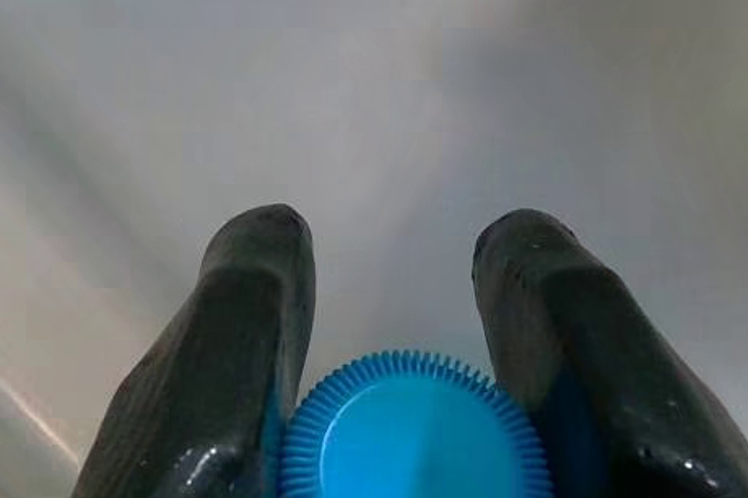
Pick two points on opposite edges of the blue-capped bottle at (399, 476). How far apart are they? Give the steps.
Physical span ≈ 2.7 cm
Endpoints: (282, 476), (548, 476)
Span in the image = 548 − 282 = 266 px
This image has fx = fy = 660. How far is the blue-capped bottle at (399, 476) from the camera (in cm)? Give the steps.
Depth = focal length × physical span / span in the image = 660 × 2.7 / 266 = 6.7 cm
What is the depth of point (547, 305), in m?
0.07
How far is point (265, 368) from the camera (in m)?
0.06
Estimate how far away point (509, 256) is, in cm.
8.5
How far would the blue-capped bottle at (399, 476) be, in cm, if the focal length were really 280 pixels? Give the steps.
Depth = focal length × physical span / span in the image = 280 × 2.7 / 266 = 2.8 cm
